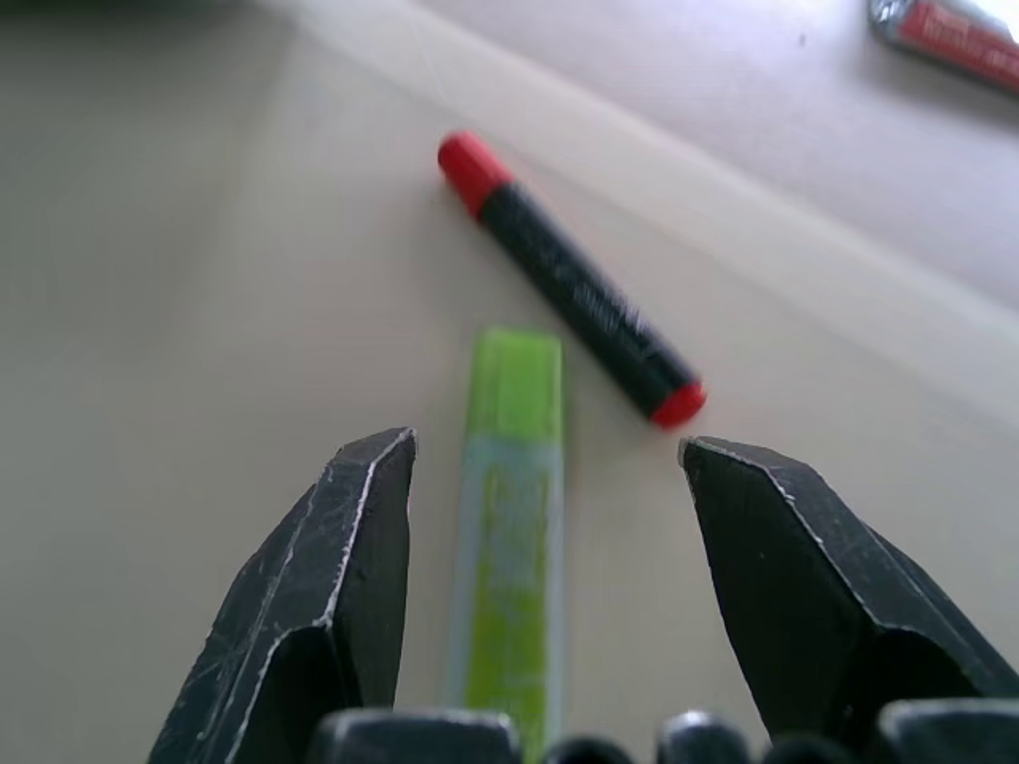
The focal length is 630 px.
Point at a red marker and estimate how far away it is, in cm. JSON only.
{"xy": [573, 295], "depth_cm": 17.9}
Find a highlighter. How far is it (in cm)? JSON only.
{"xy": [513, 526], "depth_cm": 14.5}
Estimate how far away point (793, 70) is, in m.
0.26
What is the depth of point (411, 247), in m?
0.19
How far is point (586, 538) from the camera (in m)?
0.15
